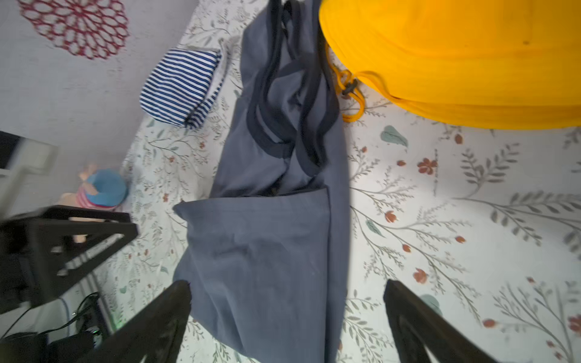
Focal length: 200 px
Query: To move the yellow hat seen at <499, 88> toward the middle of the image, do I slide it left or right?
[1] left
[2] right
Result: [1]
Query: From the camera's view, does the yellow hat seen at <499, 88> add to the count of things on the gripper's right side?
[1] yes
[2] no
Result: [1]
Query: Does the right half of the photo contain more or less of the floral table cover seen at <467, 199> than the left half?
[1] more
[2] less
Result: [1]
